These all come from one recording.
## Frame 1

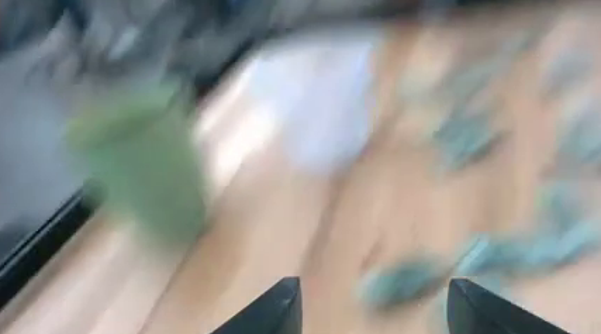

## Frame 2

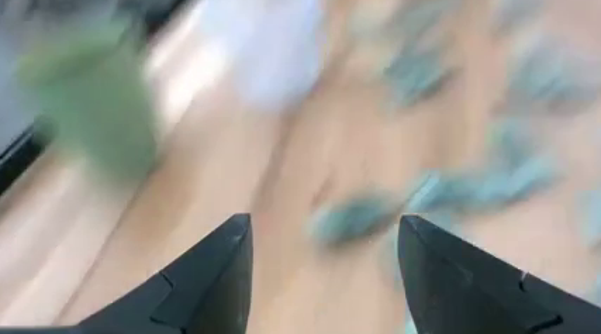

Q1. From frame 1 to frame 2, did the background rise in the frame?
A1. yes

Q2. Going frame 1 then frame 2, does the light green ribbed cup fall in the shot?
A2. no

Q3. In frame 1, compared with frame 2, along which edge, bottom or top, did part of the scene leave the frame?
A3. bottom

